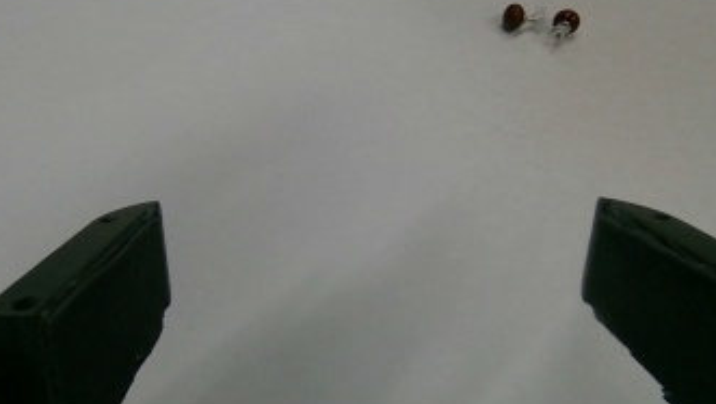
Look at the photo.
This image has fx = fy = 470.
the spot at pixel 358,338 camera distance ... 14 centimeters
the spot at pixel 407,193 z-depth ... 17 centimeters
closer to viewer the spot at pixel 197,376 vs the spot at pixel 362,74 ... the spot at pixel 197,376
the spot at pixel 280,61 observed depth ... 20 centimeters
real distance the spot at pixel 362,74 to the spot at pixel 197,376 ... 13 centimeters
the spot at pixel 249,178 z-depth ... 17 centimeters
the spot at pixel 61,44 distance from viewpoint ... 20 centimeters
